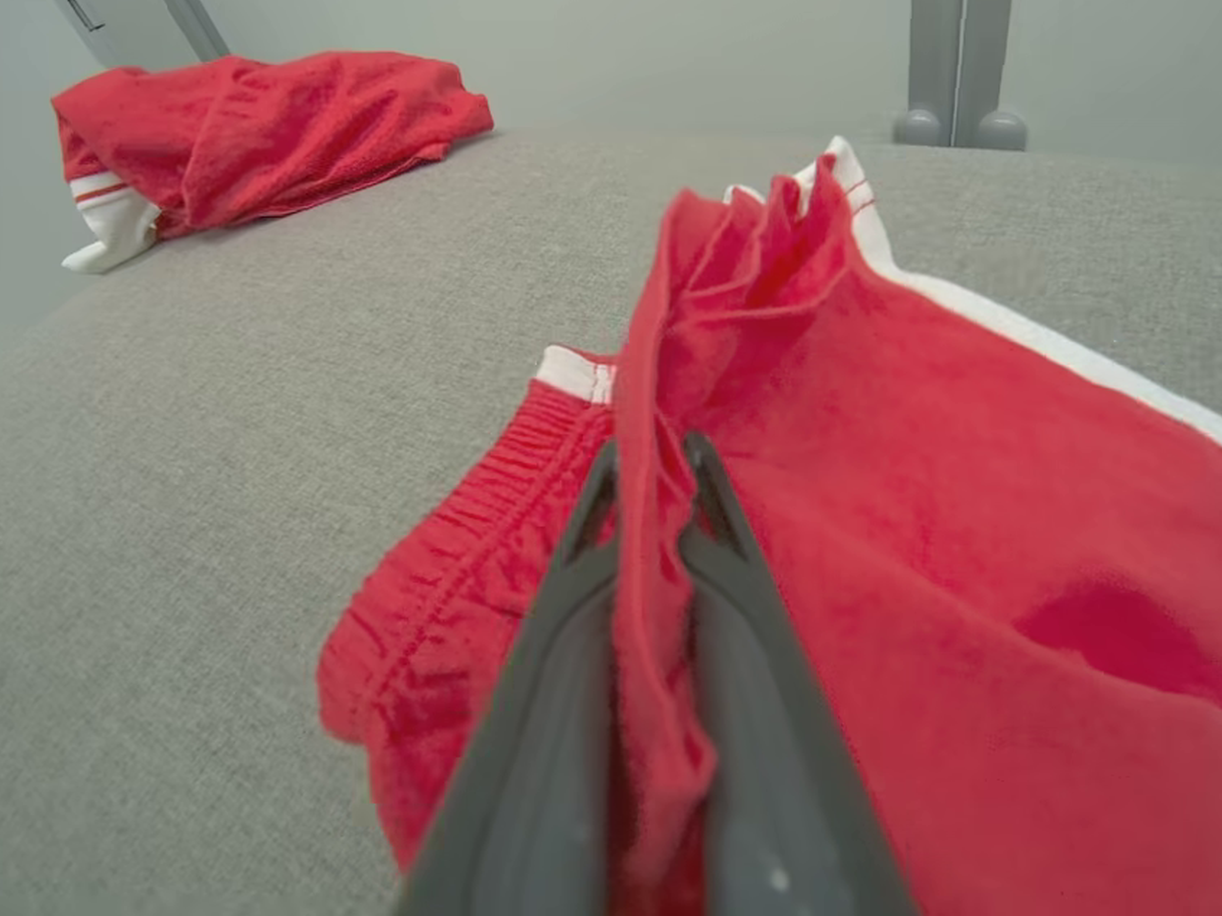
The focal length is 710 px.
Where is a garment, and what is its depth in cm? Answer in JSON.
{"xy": [228, 142], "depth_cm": 40.1}
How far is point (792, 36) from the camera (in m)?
0.616
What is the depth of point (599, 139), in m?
0.420
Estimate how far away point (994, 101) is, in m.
0.567
